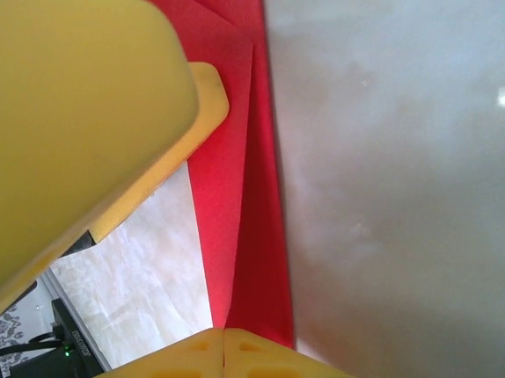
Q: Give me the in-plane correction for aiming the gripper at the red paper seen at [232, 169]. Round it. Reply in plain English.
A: The move is 0.00 m to the right and 0.04 m up.
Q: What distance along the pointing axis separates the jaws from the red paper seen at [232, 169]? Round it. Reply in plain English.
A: 0.03 m ahead.
